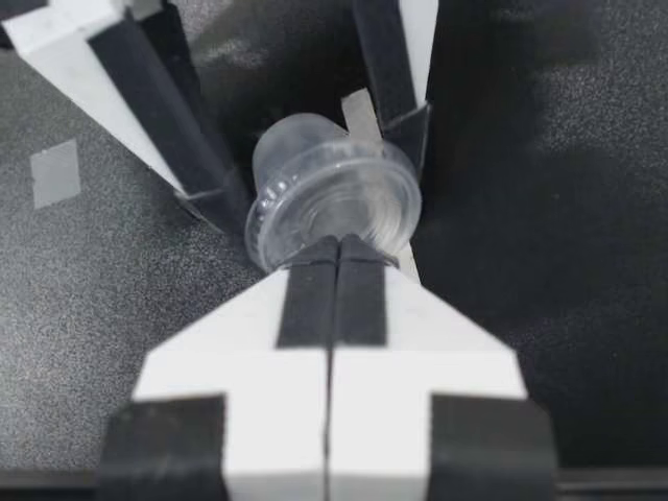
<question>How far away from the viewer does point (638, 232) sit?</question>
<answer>0.171 meters</answer>
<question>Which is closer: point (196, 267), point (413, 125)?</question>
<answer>Point (413, 125)</answer>
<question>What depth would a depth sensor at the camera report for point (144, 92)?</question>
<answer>0.135 meters</answer>
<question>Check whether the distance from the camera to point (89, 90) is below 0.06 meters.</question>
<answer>Nope</answer>
